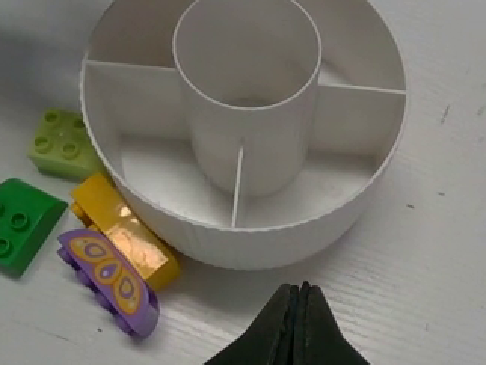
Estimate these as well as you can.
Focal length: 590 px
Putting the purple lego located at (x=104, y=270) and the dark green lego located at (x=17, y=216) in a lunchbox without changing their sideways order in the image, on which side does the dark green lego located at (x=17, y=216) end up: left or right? left
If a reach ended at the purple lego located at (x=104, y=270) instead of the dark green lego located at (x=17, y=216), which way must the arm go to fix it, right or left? left
